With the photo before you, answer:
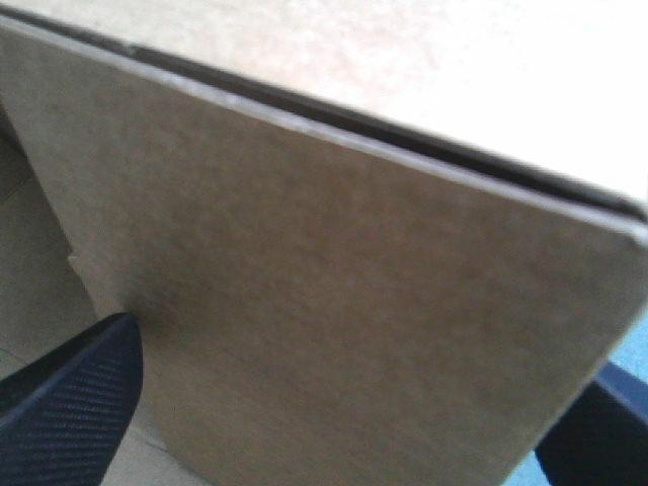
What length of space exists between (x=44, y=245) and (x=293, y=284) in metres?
0.244

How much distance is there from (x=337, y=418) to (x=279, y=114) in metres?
0.071

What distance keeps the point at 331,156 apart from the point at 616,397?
0.217 ft

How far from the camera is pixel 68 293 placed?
26.0 centimetres

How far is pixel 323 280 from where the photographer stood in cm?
7.7

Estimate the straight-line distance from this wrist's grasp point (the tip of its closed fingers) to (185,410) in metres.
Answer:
0.059

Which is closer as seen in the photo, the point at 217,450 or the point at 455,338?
the point at 455,338

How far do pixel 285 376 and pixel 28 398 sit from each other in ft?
0.152

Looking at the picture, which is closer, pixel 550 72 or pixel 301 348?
pixel 550 72

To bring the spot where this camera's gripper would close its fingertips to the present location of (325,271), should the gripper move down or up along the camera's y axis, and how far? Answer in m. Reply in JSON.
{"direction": "up", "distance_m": 0.024}

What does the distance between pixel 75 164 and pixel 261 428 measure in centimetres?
8.2

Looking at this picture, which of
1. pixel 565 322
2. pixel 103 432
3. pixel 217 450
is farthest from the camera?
pixel 217 450

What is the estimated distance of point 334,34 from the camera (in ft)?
0.226

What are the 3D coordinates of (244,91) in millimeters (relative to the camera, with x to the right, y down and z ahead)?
(-10, -16, 64)

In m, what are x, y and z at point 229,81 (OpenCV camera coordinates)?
(-0.012, -0.018, 0.064)

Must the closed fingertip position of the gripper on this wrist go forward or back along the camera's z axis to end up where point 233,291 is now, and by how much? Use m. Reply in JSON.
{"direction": "back", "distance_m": 0.030}

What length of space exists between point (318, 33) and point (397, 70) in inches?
0.52

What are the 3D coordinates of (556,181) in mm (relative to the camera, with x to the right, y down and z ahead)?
(24, -4, 53)

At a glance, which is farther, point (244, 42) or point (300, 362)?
point (300, 362)

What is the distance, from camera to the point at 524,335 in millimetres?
65

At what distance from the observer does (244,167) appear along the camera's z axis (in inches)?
2.73

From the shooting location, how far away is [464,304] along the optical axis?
0.066 metres

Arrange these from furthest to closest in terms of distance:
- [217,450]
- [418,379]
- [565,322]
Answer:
[217,450] > [418,379] > [565,322]

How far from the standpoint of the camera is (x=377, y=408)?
0.095 metres

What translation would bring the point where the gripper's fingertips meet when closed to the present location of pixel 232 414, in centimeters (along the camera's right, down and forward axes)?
(-2.6, 2.1, 1.4)

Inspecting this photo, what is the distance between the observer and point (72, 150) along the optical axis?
8.8cm

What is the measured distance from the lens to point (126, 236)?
9.9 centimetres
